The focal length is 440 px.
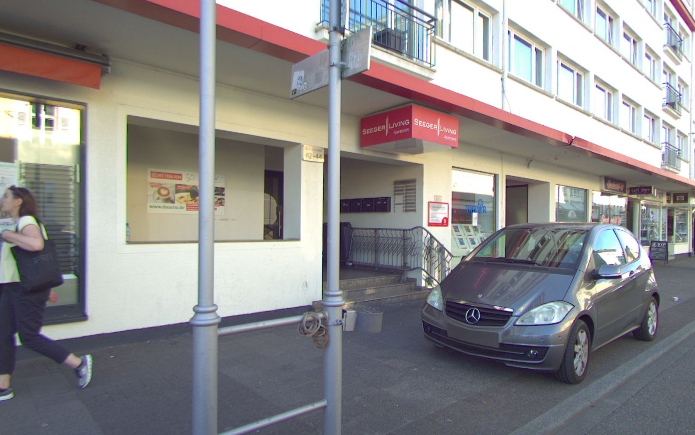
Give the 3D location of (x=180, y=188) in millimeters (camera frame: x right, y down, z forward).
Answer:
(-2921, -481, 7746)

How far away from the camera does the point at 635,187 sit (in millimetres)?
17312

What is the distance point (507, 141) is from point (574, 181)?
5.36 m

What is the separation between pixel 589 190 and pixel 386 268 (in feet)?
30.6

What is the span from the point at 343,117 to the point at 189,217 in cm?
582

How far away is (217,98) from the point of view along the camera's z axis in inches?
89.5

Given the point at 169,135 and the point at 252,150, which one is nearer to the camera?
the point at 169,135

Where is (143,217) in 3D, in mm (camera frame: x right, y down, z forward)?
(-3409, 6, 7368)

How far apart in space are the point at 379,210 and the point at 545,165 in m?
5.79

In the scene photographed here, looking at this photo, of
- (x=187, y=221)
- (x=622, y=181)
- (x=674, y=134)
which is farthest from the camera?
(x=674, y=134)

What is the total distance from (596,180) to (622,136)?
10.8 ft

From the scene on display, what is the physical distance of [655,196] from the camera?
19539 millimetres

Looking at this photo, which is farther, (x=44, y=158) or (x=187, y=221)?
(x=187, y=221)

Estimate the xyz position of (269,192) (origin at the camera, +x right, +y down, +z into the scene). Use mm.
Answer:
(-1591, -493, 8958)

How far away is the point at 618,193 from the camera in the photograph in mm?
16582

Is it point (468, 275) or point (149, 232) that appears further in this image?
point (149, 232)

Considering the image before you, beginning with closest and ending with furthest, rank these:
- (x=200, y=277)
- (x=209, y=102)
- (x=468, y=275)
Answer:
(x=209, y=102) → (x=468, y=275) → (x=200, y=277)

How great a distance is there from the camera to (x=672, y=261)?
752 inches

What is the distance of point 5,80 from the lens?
15.2 feet

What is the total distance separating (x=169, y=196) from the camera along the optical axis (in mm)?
7622

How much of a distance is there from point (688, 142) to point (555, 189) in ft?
59.7

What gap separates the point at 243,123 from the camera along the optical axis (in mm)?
6338

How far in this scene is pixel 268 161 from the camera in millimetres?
10682
